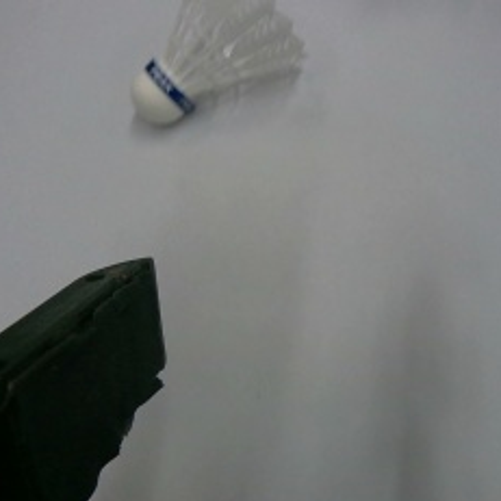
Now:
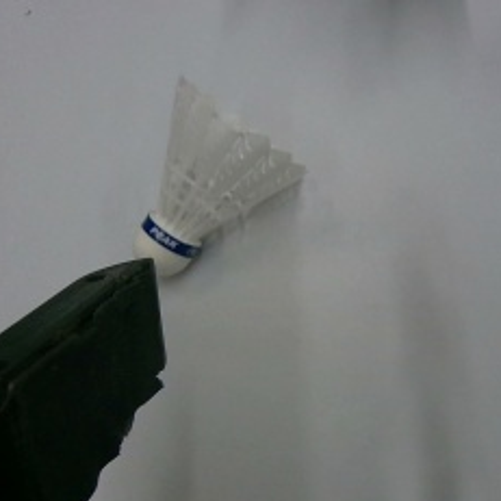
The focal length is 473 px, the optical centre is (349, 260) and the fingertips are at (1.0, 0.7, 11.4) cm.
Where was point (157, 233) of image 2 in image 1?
[156, 73]
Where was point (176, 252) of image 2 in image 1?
[171, 96]
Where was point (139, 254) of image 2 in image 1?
[137, 98]
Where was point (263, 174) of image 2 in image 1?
[275, 53]
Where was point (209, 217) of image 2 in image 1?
[212, 79]
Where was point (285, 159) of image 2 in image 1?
[298, 46]
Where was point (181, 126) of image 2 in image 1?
out of view
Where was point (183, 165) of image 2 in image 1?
[204, 24]
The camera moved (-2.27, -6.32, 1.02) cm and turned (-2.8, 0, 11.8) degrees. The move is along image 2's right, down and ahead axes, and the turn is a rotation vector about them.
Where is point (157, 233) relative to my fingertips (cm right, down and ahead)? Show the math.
Same point in image 1: (156, 73)
Lens distortion: small
Corrected for the turn = (156, 73) rotated by (2.8, 0, -11.8) degrees = (115, 91)
Disparity in y = 91 - 233 = -142 px
Pixels from centre = 91 - 260 = -169 px
Depth = (focal length × move down - pixels from centre × move ahead) / disparity = (473 × (-6.32) - (-169) × 1.02) / (-142) = (-2989.36 - (-172.38)) / (-142) = -2816.98 / (-142) = 19.8 cm
Right of the camera = (x - centre x) × depth / focal length = (157 - 349) × 19.8 / 473 = -8.0 cm
Down from the camera = (y - centre y) × depth / focal length = (233 - 260) × 19.8 / 473 = -1.1 cm
From the fingertips = (right, down, depth) - fingertips = (-8.0, -1.1, 19.8) - (1.0, 0.7, 11.4) = (-9.0, -1.8, 8.4) cm
Between the fingers? no
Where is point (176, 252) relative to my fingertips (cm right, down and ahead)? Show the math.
Same point in image 1: (171, 96)
Lens distortion: small
Corrected for the turn = (171, 96) rotated by (2.8, 0, -11.8) degrees = (135, 111)
Disparity in y = 111 - 252 = -141 px
Pixels from centre = 111 - 260 = -149 px
Depth = (focal length × move down - pixels from centre × move ahead) / disparity = (473 × (-6.32) - (-149) × 1.02) / (-141) = (-2989.36 - (-151.98)) / (-141) = -2837.38 / (-141) = 20.1 cm
Right of the camera = (x - centre x) × depth / focal length = (176 - 349) × 20.1 / 473 = -7.4 cm
Down from the camera = (y - centre y) × depth / focal length = (252 - 260) × 20.1 / 473 = -0.3 cm
From the fingertips = (right, down, depth) - fingertips = (-7.4, -0.3, 20.1) - (1.0, 0.7, 11.4) = (-8.4, -1.0, 8.7) cm
Between the fingers? no
